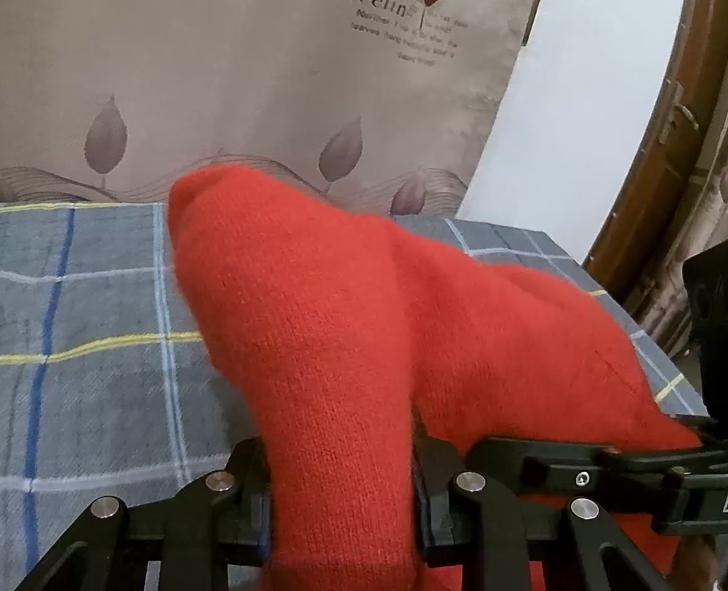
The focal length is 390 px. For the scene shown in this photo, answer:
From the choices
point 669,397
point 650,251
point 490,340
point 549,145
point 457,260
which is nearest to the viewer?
point 490,340

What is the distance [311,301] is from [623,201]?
1014mm

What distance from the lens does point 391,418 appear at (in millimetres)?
89

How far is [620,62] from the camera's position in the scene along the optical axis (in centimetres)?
53.6

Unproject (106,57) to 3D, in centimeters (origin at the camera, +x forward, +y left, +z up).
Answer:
(28.1, 26.4, 25.3)

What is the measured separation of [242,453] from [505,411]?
90 millimetres

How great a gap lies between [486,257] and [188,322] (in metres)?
0.429

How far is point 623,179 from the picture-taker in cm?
76.2

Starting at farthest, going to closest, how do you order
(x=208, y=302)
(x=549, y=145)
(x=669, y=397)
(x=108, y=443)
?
(x=549, y=145) → (x=669, y=397) → (x=108, y=443) → (x=208, y=302)

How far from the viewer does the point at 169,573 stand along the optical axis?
4.9 centimetres

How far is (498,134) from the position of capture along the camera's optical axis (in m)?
0.551

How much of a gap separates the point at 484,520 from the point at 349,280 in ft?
0.233

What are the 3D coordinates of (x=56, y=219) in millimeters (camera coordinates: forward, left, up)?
(327, 342, 88)

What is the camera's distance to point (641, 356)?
1.591 feet

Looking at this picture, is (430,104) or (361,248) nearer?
(361,248)

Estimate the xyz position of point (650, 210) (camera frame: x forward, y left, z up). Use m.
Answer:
(0.895, -0.848, 0.254)

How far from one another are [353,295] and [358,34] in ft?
1.221

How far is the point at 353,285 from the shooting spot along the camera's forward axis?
0.107 metres

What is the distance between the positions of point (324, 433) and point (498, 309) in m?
0.091

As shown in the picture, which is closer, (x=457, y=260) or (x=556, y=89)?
(x=457, y=260)

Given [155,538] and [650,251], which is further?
[650,251]

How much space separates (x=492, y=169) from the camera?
1.949ft

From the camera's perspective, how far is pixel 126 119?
1.121ft
